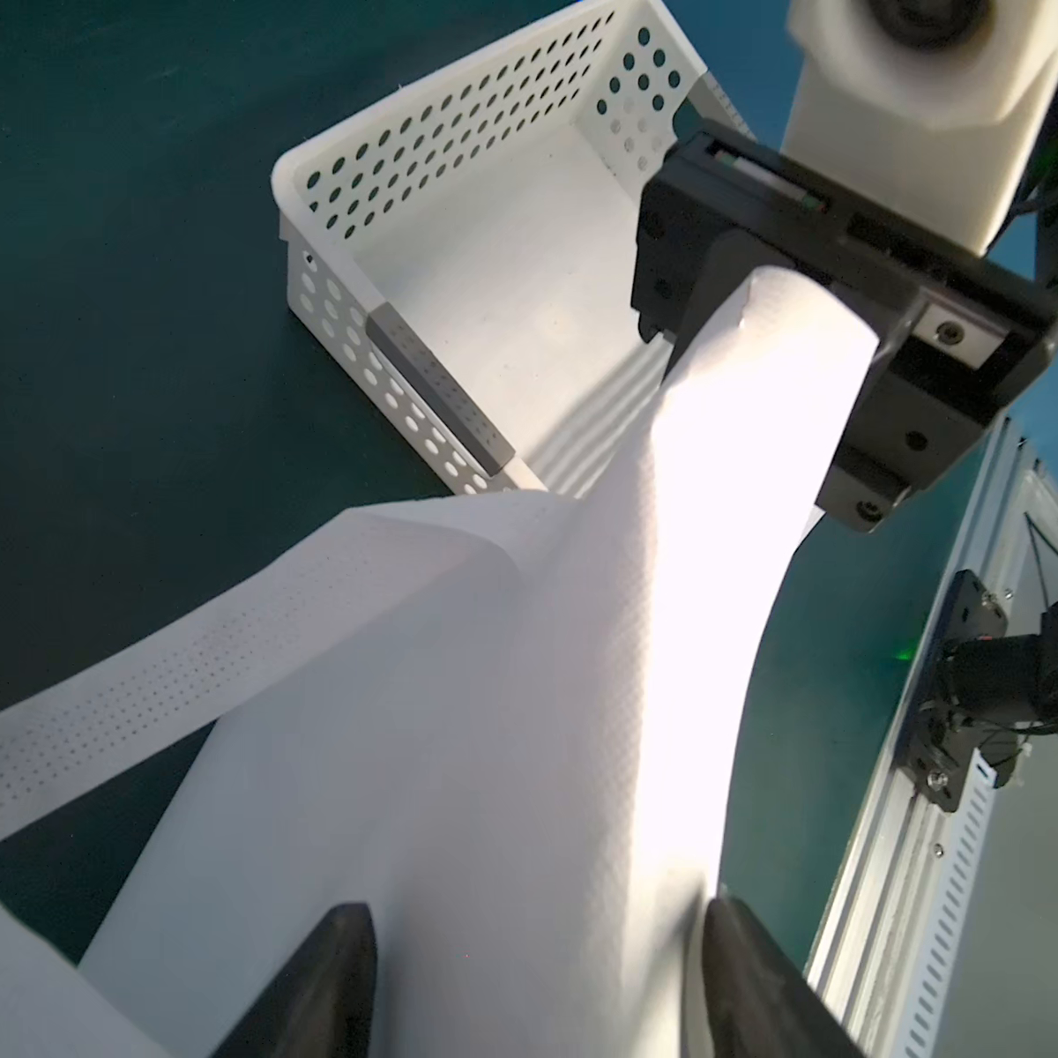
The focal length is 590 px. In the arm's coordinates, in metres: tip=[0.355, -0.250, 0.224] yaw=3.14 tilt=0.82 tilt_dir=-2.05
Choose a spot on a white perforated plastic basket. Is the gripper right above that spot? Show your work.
White perforated plastic basket: pixel (458, 207)
Going straight down, the gripper lands at: (545, 899)
Offset right in the image: about 0.040 m, ignoring height (the point only appears left of the landing spot because of the viewpoint)
Offset up in the image: about 0.308 m
Image right, in the arm's axes = (cos(yaw), sin(yaw)) = (cos(3.14), sin(3.14)) = (-1.000, 0.002)
Image up, in the arm's axes = (-sin(yaw), cos(yaw)) = (-0.002, -1.000)
Move = offset right * image right + offset up * image up = 0.040 * (-1.000, 0.002) + 0.308 * (-0.002, -1.000) = (-0.041, -0.308) m
Target = tip + move = (0.355, -0.250) + (-0.041, -0.308) = (0.314, -0.558) m
Distance to move = sqrt((-0.041)^2 + (-0.308)^2) = 0.311 m
Lined up (within 0.02 m)? 0.311 >= 0.02, so no
